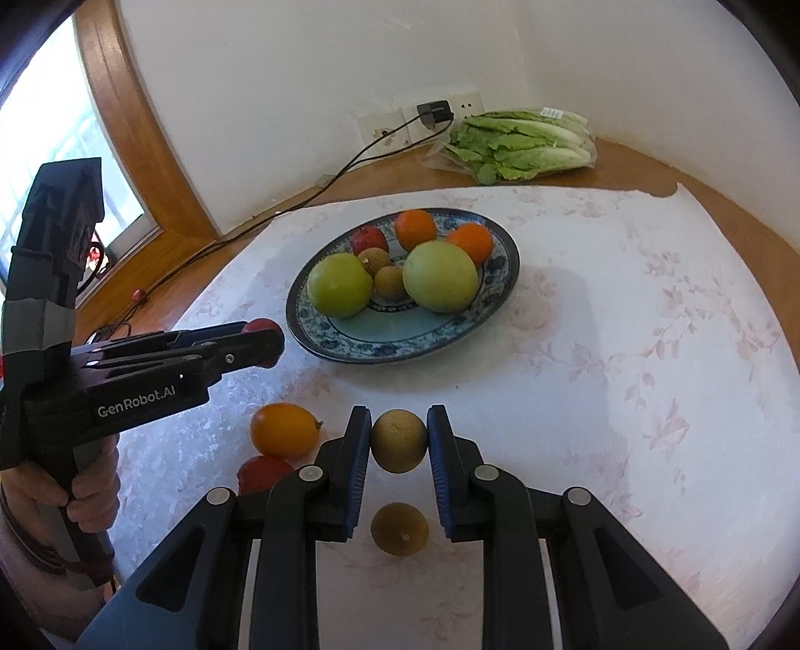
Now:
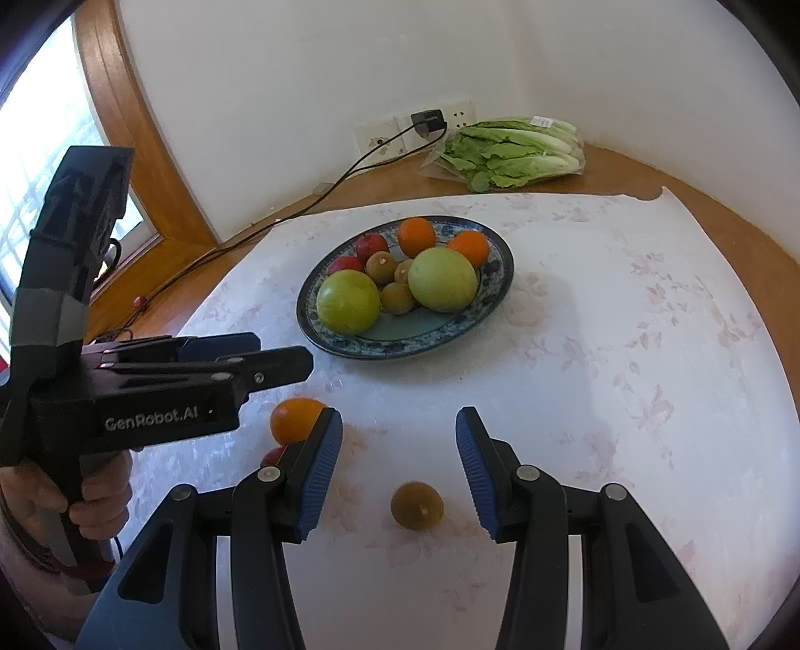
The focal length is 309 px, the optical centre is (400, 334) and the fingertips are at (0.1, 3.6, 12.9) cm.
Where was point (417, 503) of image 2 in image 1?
[398, 529]
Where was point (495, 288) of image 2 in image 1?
[499, 287]
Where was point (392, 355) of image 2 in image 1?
[383, 359]
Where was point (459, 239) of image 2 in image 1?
[460, 232]
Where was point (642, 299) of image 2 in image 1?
[658, 303]
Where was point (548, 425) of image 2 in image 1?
[550, 442]
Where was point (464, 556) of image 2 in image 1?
[450, 583]
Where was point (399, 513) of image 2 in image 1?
[379, 538]
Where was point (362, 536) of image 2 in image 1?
[341, 554]
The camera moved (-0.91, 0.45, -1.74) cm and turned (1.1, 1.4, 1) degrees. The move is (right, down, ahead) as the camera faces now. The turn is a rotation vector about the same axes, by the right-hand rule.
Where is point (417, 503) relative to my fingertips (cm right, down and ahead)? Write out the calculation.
Same point in image 1: (398, 529)
Lens distortion: too large to triangulate
Depth: about 12.0 cm
Right of the camera: about 0.7 cm
Down from the camera: about 7.3 cm
Offset = (right, down, depth) - fingertips = (0.7, 7.3, 12.0) - (0.1, 3.6, 12.9) = (0.6, 3.7, -0.9) cm
Between the fingers? no
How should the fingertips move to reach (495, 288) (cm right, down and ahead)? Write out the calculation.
Same point in image 1: (499, 287)
Lens distortion: small
With the camera's turn undone = (499, 287) rotated by (-1.1, -1.4, -1) degrees = (490, 292)
Parallax in x = 490 - 495 = -5 px, too small to triangulate
Depth: about 20.8 cm
Right of the camera: about 6.7 cm
Down from the camera: about -3.2 cm
Offset = (right, down, depth) - fingertips = (6.7, -3.2, 20.8) - (0.1, 3.6, 12.9) = (6.6, -6.8, 7.9) cm
Between the fingers? no
